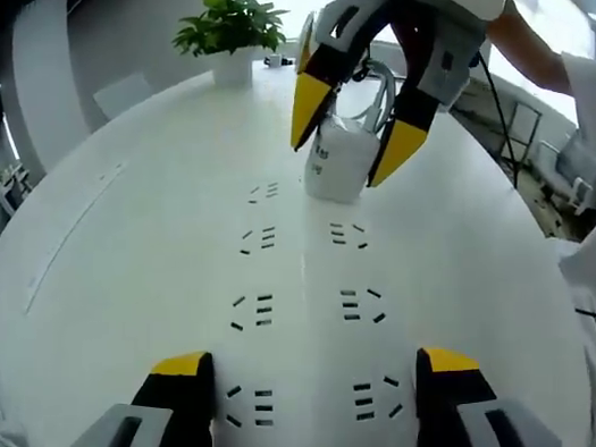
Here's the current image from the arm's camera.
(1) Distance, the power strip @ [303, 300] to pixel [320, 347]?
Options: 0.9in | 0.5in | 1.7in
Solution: 0.9in
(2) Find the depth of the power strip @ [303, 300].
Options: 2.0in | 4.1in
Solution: 4.1in
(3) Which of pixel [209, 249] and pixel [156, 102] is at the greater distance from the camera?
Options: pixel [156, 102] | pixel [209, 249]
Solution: pixel [156, 102]
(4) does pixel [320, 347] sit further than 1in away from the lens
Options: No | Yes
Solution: Yes
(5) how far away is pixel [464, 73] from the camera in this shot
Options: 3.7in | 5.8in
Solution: 3.7in
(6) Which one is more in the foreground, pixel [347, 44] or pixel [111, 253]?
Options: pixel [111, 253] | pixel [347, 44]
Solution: pixel [347, 44]
